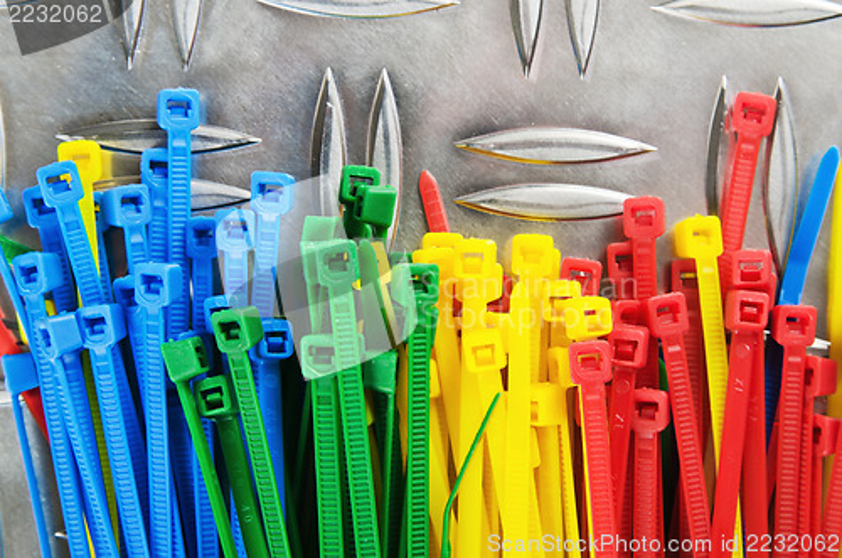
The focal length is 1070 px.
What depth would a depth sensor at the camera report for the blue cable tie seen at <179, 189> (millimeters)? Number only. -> 106
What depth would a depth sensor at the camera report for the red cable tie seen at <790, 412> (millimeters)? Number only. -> 111
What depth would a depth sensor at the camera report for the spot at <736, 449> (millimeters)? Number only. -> 109
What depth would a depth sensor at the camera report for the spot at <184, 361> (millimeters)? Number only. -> 98
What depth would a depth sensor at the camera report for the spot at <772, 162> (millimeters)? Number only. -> 117
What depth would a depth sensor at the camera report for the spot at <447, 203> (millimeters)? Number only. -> 114
